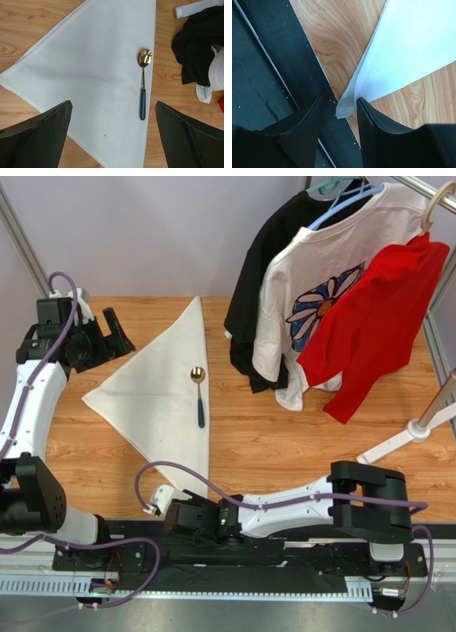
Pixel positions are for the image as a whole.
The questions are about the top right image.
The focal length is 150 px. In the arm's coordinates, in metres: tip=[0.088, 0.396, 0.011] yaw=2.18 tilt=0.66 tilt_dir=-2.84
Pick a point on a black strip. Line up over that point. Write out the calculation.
Black strip: pixel (254, 52)
Spot straight below the gripper: (338, 100)
Gap right in the image ≈ -0.069 m
Gap up in the image ≈ 0.048 m
Image right, in the arm's axes = (cos(yaw), sin(yaw)) = (cos(2.18), sin(2.18)) = (-0.572, 0.820)
Image up, in the arm's axes = (-sin(yaw), cos(yaw)) = (-0.820, -0.572)
Move = gap right × image right + gap up × image up = -0.069 × (-0.572, 0.820) + 0.048 × (-0.820, -0.572) = (0.000, -0.084) m
Goal = tip + move = (0.088, 0.396) + (0.000, -0.084) = (0.088, 0.312) m
Length of the move = √(0.000² + (-0.084)²) = 0.084 m
Lined up already (within 0.02 m)? 0.084 ≥ 0.02, so no
